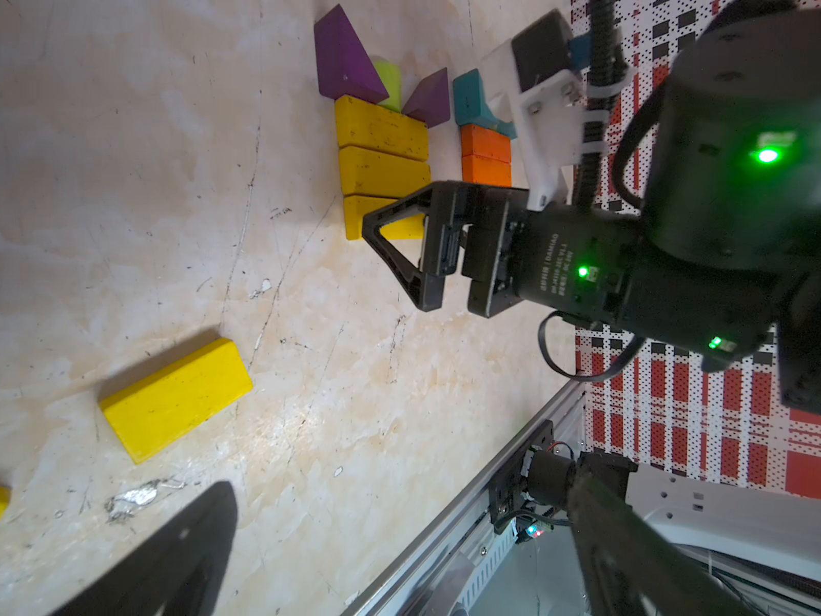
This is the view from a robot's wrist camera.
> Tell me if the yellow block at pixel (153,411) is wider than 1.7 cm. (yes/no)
Yes.
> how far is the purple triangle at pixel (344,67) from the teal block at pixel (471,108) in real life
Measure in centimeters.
They're about 16.5 cm apart.
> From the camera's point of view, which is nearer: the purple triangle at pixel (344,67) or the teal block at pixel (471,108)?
The purple triangle is nearer the lens.
